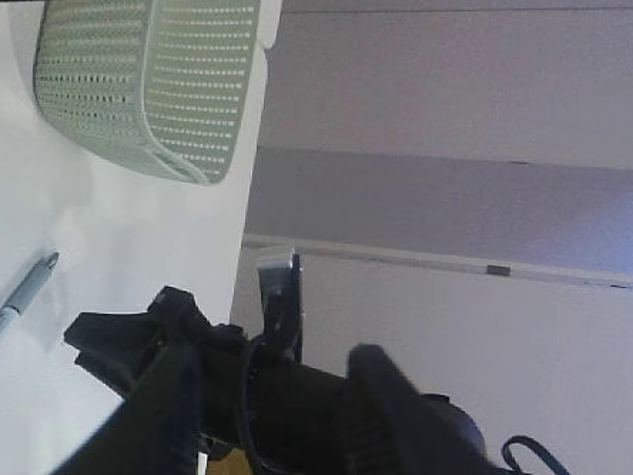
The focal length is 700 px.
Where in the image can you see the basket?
[154, 37]

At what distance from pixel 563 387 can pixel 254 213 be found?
78.0 cm

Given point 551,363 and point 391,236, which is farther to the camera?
point 391,236

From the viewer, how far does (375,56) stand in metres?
1.915

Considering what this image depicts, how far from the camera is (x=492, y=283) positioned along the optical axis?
1509 mm

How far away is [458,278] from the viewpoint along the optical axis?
152.6cm

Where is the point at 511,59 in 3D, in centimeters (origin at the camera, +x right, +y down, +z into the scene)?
(49.0, -45.2, 181.1)

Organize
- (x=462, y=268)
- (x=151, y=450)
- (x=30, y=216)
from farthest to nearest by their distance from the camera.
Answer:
(x=462, y=268) → (x=30, y=216) → (x=151, y=450)

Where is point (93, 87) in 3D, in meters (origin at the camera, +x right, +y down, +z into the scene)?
(-0.140, -0.094, 0.428)

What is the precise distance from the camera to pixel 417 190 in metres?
1.706

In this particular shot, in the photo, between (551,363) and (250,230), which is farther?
(250,230)

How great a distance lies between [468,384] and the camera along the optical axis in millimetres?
1484

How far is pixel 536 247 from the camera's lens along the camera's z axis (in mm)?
1533

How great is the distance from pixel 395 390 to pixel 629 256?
1.528 m

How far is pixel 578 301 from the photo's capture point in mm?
1466

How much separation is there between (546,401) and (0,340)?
122.3 cm

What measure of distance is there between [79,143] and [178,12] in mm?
172

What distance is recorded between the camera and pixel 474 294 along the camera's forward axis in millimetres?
1512
